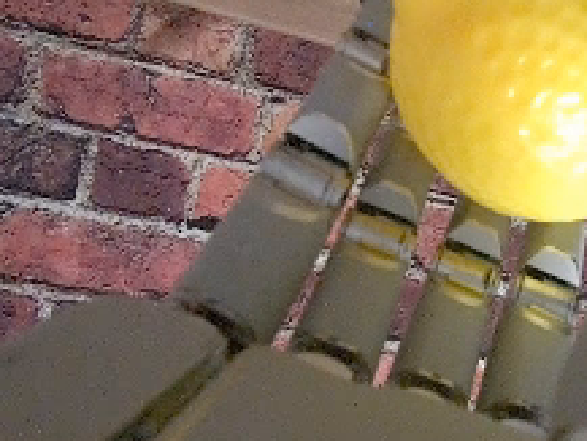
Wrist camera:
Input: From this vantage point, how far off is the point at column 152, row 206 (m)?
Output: about 0.621 metres
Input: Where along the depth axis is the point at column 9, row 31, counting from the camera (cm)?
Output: about 63.8 centimetres
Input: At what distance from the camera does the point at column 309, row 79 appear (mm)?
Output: about 618 millimetres
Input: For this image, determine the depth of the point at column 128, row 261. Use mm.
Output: about 620 millimetres
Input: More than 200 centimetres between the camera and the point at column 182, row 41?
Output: no
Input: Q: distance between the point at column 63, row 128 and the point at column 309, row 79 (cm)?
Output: about 22.0 centimetres
